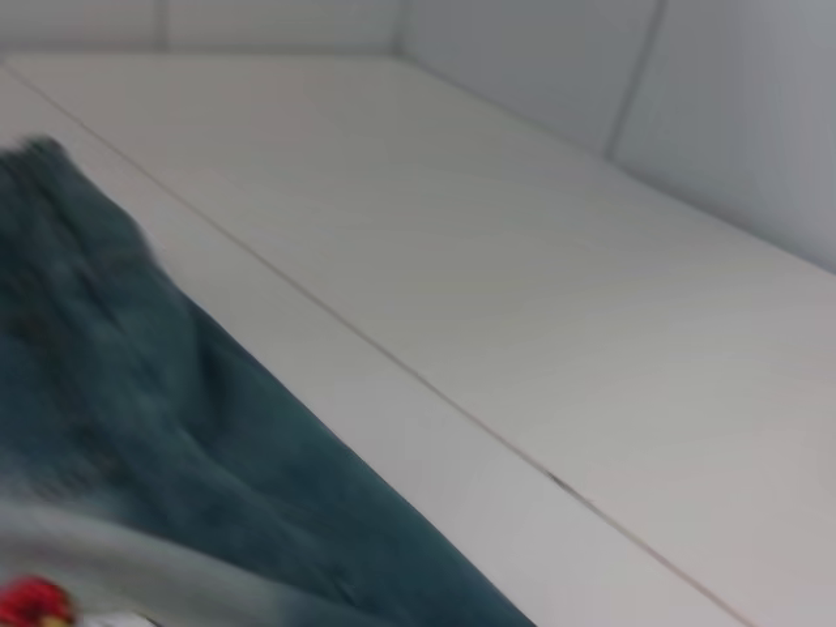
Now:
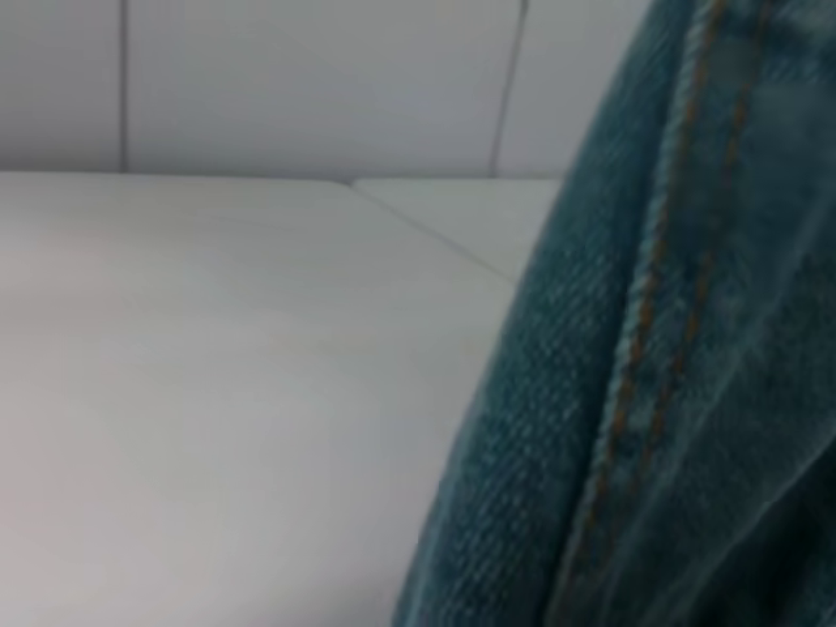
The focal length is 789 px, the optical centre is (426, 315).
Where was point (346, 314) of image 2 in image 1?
out of view
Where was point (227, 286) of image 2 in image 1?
out of view
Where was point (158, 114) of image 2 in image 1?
out of view
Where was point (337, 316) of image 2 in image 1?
out of view
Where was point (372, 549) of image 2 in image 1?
out of view
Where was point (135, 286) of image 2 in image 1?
out of view
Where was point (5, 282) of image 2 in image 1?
out of view
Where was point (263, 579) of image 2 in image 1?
out of view
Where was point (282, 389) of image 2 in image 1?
out of view
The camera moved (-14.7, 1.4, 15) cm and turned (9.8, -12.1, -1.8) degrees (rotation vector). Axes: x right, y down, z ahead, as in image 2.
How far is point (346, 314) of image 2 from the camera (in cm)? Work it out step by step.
Same point in image 1: out of view, so can't triangulate
Depth: about 45.4 cm
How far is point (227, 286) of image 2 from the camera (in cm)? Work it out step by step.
Same point in image 1: out of view, so can't triangulate
Depth: about 46.1 cm
